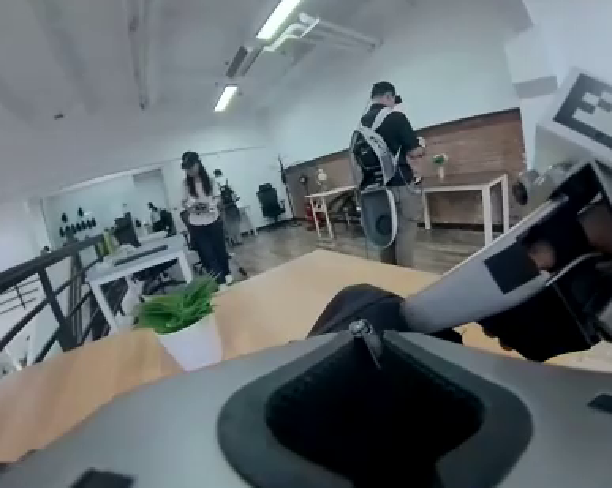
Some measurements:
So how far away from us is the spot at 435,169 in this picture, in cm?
Roughly 264.8 centimetres

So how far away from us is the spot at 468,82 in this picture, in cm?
Roughly 184.5 centimetres

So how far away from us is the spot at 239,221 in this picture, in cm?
Roughly 526.6 centimetres

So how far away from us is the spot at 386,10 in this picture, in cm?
Roughly 217.8 centimetres

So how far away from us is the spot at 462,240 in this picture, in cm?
Roughly 237.2 centimetres

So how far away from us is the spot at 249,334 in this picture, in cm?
Roughly 49.2 centimetres

